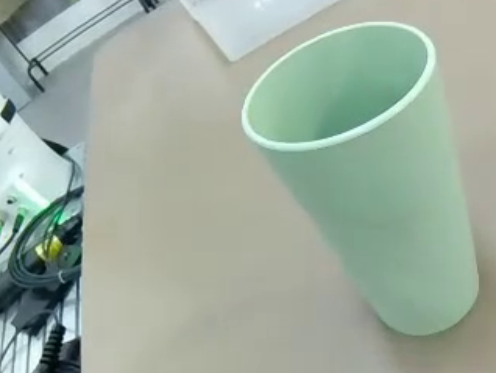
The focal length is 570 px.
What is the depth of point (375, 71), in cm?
25.7
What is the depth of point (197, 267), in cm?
44.3
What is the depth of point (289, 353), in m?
0.354
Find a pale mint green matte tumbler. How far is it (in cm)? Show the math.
Position in the image: (403, 244)
Edges: (296, 200), (457, 165)
Apparent size = √((457 − 296)² + (200 − 165)²) = 165 px
Physical size ≈ 7.3 cm
Depth = focal length × physical size ÷ apparent size = 570 × 7.3 ÷ 165 = 25.2 cm
